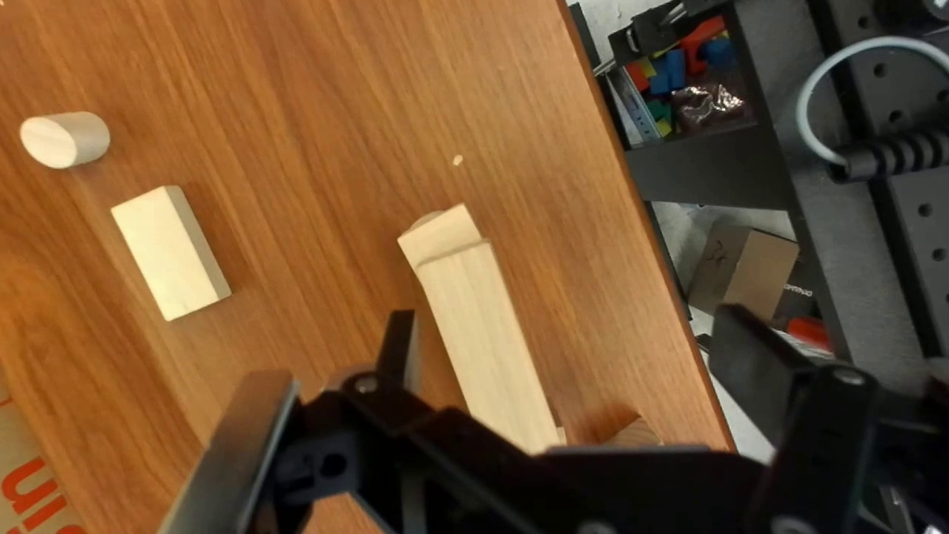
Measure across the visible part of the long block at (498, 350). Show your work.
Physical span ~ 2.9 cm
Endpoints: (453, 367), (525, 340)
Apparent span = sqrt((525 - 453)**2 + (367 - 340)**2) = 77 px
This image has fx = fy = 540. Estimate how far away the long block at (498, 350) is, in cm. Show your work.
Depth = focal length * physical span / apparent span = 540 * 2.9 / 77 = 20.3 cm
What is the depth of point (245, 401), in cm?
10.5
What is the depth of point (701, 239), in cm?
108.3
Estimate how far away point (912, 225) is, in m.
0.286
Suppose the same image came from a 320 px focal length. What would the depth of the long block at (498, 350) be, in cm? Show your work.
Depth = focal length * physical span / apparent span = 320 * 2.9 / 77 = 12.1 cm
